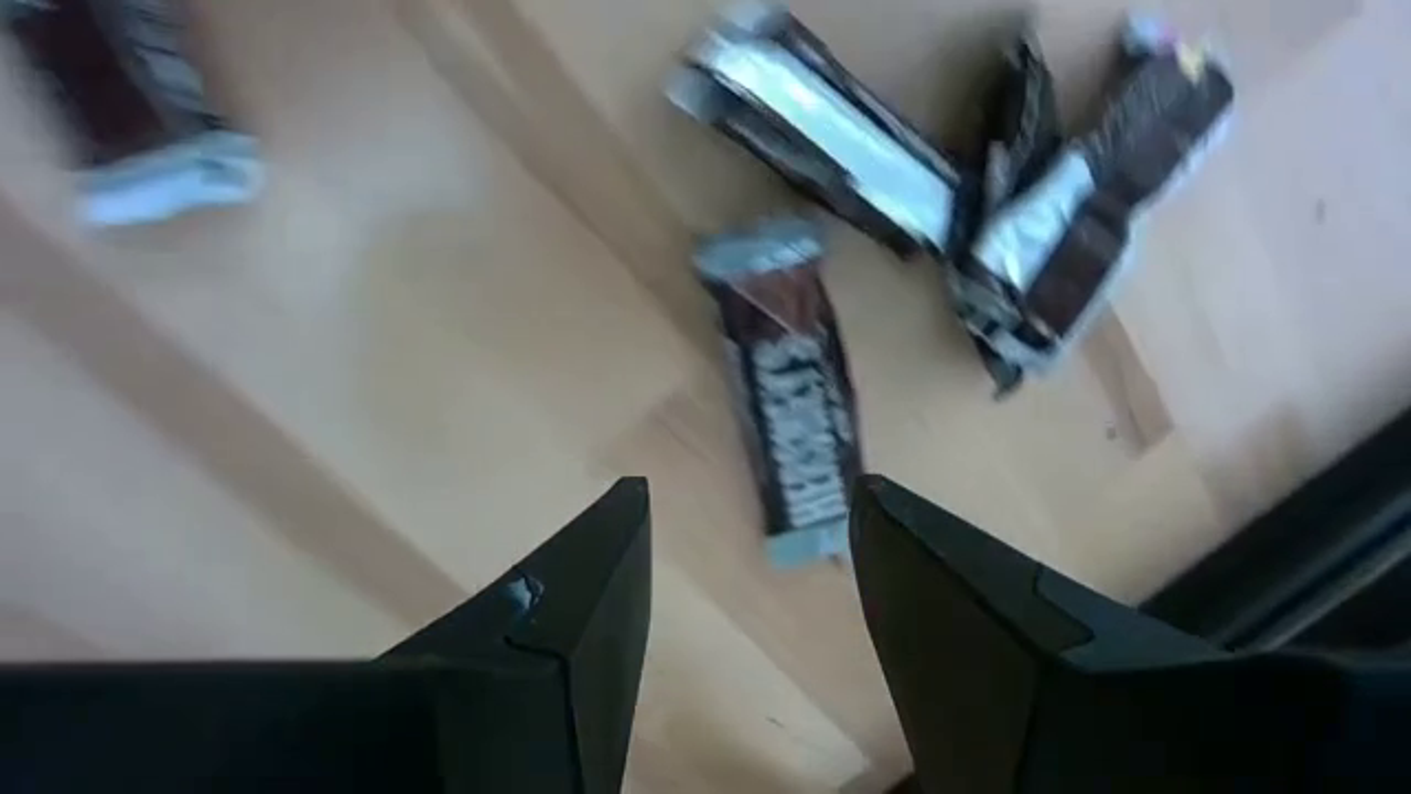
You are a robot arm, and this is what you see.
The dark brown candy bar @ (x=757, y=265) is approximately 1.1 inches in width.
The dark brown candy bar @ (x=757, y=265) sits 6.3 inches from the camera.
